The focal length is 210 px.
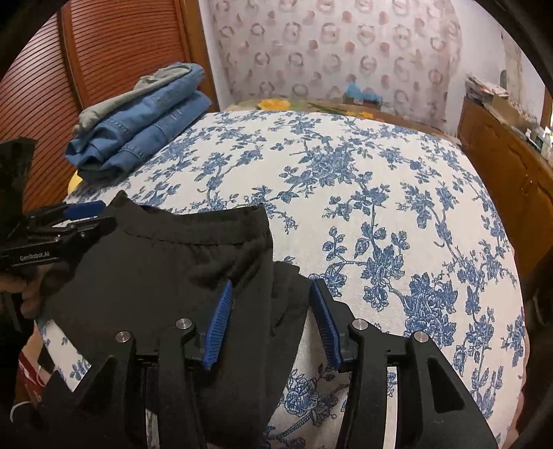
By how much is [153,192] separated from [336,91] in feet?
6.523

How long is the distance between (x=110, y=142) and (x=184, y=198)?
0.597ft

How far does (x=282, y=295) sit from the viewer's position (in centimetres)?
12.3

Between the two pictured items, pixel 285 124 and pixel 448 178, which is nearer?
pixel 448 178

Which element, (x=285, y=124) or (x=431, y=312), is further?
(x=285, y=124)

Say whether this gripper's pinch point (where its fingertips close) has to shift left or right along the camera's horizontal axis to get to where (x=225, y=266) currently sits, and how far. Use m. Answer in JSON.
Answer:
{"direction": "left", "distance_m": 0.031}

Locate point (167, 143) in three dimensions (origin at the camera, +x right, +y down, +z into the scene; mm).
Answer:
(-176, -146, 310)

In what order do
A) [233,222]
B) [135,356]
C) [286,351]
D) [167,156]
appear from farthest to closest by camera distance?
[167,156], [233,222], [286,351], [135,356]

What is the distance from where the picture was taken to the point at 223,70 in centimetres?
174.0

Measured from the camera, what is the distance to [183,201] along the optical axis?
7.93 inches

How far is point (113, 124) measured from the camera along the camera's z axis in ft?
0.738

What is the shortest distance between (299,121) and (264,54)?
6.282ft

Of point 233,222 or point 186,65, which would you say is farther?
point 186,65

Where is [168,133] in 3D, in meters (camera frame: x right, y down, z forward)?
(-0.173, -0.161, 0.302)

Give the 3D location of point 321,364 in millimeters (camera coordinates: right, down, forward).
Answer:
(28, 75, 97)

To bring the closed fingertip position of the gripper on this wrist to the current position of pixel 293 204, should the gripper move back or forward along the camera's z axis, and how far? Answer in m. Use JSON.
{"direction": "forward", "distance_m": 0.051}

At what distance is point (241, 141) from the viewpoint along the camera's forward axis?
0.272 metres

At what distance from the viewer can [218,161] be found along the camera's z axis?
9.59 inches

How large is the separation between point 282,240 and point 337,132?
20.0 centimetres

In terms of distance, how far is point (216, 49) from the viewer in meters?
1.552

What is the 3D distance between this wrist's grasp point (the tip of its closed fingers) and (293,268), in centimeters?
1.9

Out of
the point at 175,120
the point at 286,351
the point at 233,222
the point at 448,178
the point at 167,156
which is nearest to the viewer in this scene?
the point at 286,351

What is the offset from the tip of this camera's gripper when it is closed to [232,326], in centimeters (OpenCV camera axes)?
(-2.2, 1.8, -2.1)

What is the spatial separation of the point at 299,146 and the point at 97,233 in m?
0.248

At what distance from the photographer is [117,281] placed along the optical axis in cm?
13.2

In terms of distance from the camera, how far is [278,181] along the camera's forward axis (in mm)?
204

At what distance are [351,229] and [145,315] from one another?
162 millimetres
